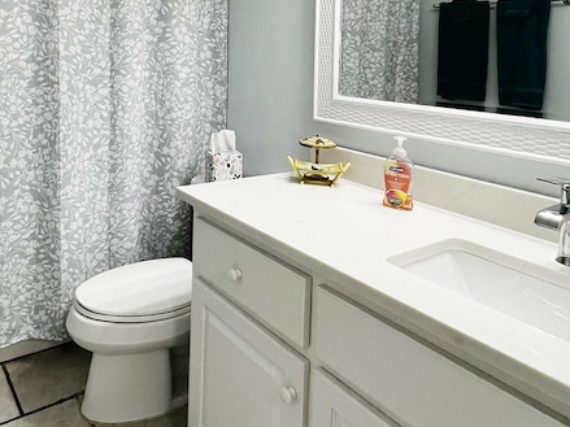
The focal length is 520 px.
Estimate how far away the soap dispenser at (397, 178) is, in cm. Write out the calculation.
Opposite edges: (398, 136), (398, 209)
Actual span ≈ 20.7 cm
Span in the image = 209 − 136 = 73 px
Distance = focal length × actual span / span in the image = 520 × 20.7 / 73 = 147.5 cm
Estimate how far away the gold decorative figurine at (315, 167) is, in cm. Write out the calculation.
Opposite edges: (289, 164), (350, 165)
Actual span ≈ 19.8 cm
Span in the image = √((350 − 289)² + (165 − 164)²) = 61 px
Distance = focal length × actual span / span in the image = 520 × 19.8 / 61 = 168.8 cm
